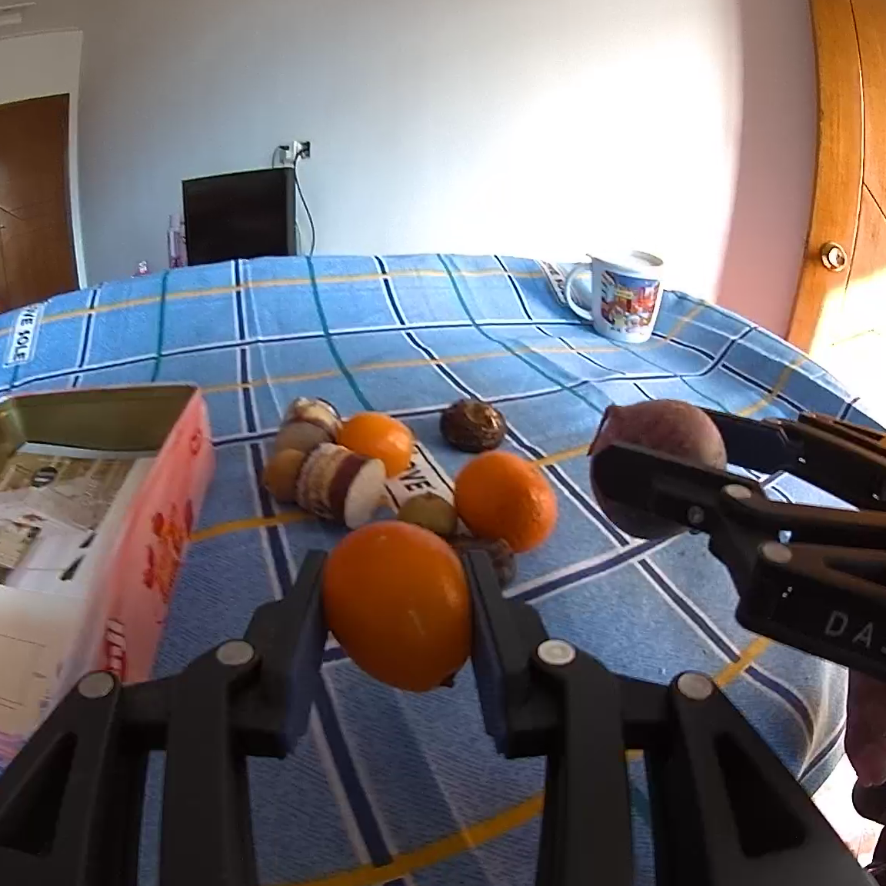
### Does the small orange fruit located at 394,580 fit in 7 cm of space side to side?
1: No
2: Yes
2

